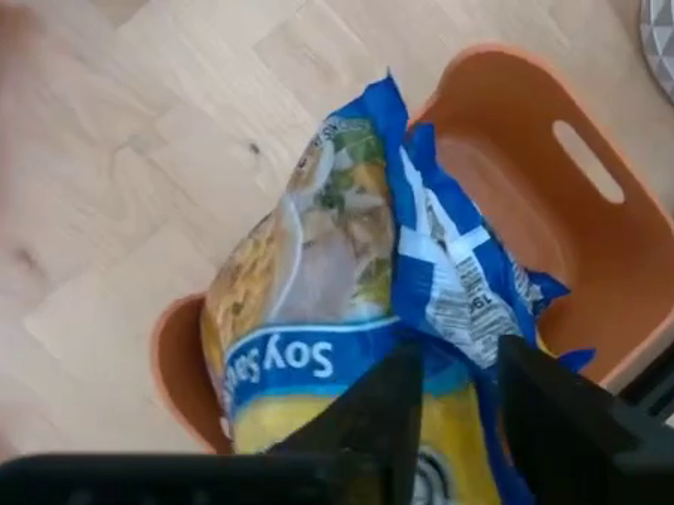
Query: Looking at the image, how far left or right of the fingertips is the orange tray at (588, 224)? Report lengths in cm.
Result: My estimate is 8.0 cm right.
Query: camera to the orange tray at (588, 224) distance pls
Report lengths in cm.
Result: That's 24.5 cm.
